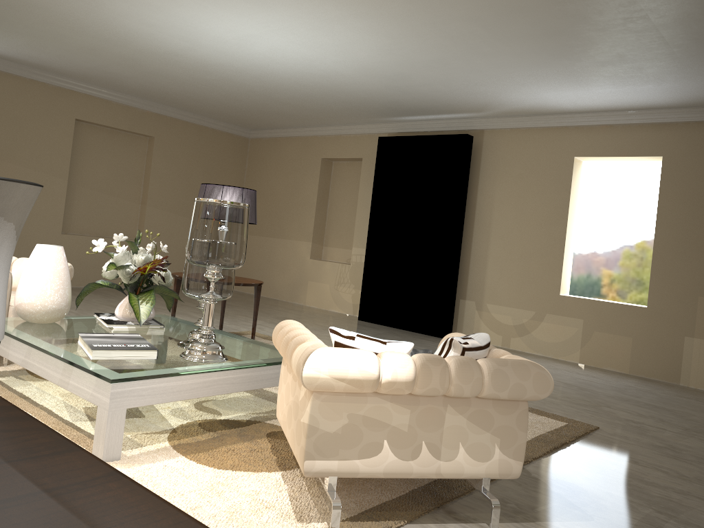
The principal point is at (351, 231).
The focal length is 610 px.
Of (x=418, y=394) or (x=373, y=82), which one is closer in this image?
(x=418, y=394)

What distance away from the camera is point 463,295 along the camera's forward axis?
650 centimetres

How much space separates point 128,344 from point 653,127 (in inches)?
191

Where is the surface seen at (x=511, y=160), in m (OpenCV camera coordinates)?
(1.65, -0.73, 6.28)

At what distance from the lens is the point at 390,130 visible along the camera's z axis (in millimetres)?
7261

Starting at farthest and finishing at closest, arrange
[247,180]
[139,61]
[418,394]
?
[247,180]
[139,61]
[418,394]

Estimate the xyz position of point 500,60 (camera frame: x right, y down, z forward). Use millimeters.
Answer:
(1120, -1283, 4581)

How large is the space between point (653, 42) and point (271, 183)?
5631 millimetres

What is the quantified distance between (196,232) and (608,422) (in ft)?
8.66

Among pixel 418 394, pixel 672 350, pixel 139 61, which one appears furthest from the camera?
pixel 139 61

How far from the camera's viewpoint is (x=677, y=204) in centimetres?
526

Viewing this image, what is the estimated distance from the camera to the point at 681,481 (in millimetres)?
2670

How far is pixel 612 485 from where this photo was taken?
253cm

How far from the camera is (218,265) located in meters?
2.53

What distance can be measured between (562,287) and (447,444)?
4.30 m

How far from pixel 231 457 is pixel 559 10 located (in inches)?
118

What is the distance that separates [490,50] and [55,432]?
4.54 metres

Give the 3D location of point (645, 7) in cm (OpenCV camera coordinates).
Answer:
(163, -125, 339)

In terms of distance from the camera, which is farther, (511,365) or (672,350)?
(672,350)

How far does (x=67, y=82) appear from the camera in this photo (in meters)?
6.86

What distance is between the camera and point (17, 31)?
5.26 metres

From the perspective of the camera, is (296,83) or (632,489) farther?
(296,83)

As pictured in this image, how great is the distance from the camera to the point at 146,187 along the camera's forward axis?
7.80 meters
